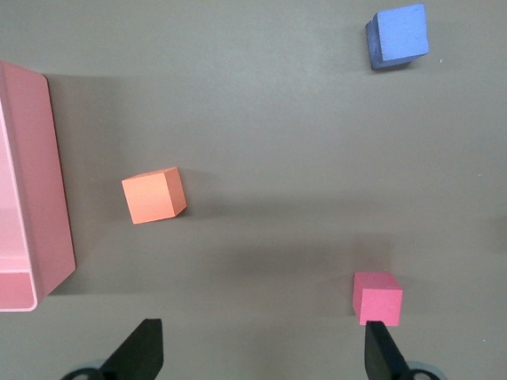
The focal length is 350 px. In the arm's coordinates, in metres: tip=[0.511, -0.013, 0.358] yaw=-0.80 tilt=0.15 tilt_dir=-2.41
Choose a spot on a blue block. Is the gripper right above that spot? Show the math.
Blue block: pixel (397, 36)
Where the gripper would land: (281, 182)
Gap right in the picture ~ 0.149 m
Gap up in the picture ~ 0.191 m
Picture right, in the arm's axes = (cos(yaw), sin(yaw)) = (cos(-0.80), sin(-0.80)) = (0.697, -0.717)
Picture up, in the arm's axes = (-sin(yaw), cos(yaw)) = (0.717, 0.697)
Move = gap right * picture right + gap up * picture up = 0.149 * (0.697, -0.717) + 0.191 * (0.717, 0.697) = (0.241, 0.026) m
Target = tip + move = (0.511, -0.013) + (0.241, 0.026) = (0.752, 0.013) m
Distance to move = sqrt(0.241**2 + 0.026**2) = 0.242 m
Lined up (within 0.02 m)? 0.242 >= 0.02, so no
